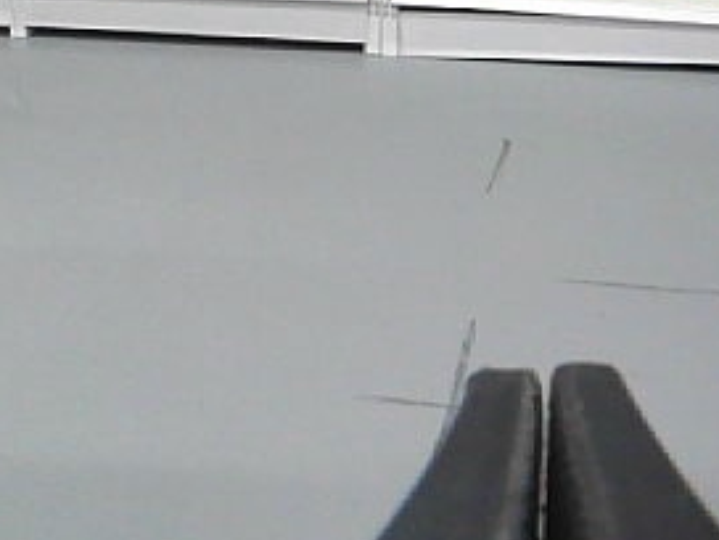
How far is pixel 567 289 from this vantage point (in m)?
2.130

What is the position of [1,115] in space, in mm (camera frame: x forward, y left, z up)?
(2903, 755, 335)

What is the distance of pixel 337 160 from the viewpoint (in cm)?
265.2

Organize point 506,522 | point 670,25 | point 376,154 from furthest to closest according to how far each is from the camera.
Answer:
1. point 670,25
2. point 376,154
3. point 506,522

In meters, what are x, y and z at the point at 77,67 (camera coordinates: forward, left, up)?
(3.168, 0.657, 0.480)

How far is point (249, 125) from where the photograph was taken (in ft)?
9.258

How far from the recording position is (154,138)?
2.766 m

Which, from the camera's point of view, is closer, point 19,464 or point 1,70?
point 19,464

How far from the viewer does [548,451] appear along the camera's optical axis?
4.07 inches

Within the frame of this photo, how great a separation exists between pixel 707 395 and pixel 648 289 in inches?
12.56

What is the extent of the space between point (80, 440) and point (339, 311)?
1.505 ft

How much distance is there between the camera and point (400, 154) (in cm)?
266.2

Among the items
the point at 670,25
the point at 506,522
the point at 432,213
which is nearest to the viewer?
the point at 506,522

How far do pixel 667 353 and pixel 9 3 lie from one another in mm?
2107

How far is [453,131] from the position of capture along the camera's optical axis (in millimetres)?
2779

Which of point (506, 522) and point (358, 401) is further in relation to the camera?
point (358, 401)

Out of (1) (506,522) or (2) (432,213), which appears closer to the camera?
(1) (506,522)

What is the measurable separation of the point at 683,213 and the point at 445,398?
30.41 inches

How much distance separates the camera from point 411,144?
2.720 meters

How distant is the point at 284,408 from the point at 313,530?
0.266m

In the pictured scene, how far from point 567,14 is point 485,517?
123.45 inches

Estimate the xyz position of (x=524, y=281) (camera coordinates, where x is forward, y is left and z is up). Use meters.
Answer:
(2.163, -0.270, -0.022)

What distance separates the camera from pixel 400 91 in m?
3.021
